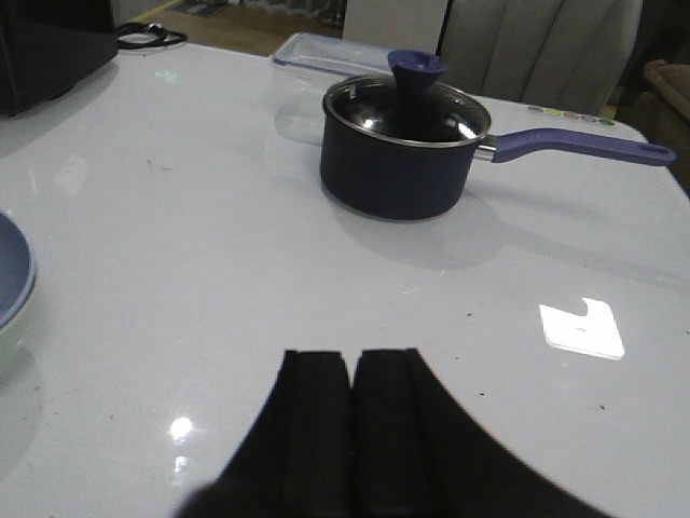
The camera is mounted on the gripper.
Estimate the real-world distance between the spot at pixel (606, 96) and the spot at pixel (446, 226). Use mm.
1055
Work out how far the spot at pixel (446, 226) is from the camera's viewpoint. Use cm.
54.9
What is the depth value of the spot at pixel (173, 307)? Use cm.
40.4
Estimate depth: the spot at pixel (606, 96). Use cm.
136.4
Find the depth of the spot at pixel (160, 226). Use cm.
48.2
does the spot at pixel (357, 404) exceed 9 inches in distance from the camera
no
